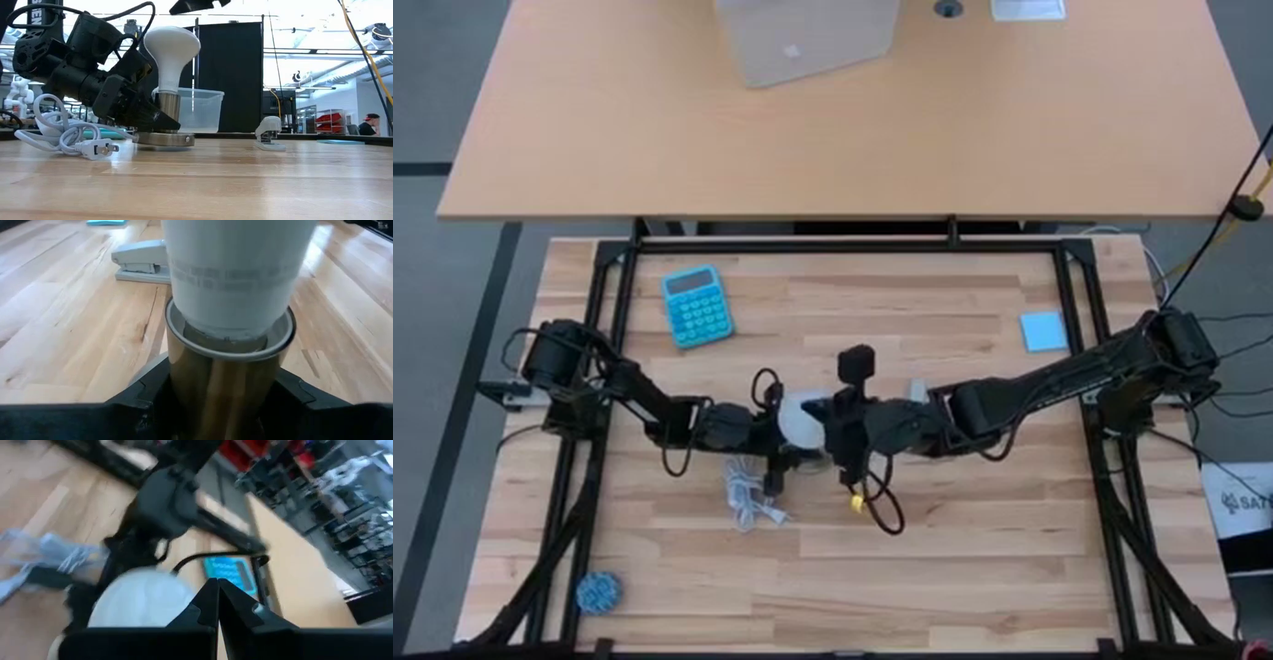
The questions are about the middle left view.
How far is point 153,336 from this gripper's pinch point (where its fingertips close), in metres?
0.07

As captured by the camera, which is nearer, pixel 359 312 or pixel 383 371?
pixel 383 371

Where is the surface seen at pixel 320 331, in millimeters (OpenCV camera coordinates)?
(104, 0, 168)

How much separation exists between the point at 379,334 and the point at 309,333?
0.195ft

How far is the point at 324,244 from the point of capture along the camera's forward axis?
0.32 m

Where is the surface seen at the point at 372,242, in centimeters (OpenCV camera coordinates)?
(28.5, -14.7, 32.2)

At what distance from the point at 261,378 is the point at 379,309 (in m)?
0.21

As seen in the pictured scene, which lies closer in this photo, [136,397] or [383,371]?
[136,397]

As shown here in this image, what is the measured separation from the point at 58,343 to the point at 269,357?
0.537ft

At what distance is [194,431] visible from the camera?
84 millimetres

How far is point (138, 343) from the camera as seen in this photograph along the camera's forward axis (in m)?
0.16

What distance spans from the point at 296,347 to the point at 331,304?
82mm

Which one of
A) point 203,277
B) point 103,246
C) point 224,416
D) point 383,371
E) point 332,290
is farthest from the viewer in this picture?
point 103,246

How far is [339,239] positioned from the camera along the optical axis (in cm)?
33.5

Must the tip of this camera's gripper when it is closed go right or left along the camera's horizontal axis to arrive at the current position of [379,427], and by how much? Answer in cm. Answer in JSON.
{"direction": "right", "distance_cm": 2.5}

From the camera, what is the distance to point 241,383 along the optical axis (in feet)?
0.20

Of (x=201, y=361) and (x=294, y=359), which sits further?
(x=294, y=359)

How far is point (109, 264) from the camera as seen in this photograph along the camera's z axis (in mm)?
257

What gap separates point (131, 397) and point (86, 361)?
0.334 feet

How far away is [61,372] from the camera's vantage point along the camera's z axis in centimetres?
13.5

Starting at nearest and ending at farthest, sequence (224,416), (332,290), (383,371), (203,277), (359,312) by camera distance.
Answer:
(203,277), (224,416), (383,371), (359,312), (332,290)

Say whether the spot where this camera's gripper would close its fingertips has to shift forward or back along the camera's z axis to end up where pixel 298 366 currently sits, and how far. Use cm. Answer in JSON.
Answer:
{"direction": "forward", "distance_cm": 3.2}

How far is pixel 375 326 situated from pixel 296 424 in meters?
0.17

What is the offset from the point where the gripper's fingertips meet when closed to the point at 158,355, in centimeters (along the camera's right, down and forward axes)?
(-4.0, -0.2, 3.7)

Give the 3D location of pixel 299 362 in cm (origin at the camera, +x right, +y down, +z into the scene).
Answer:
(7.3, 2.2, 14.4)

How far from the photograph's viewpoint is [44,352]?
0.486 ft

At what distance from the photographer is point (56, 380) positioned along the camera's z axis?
0.13m
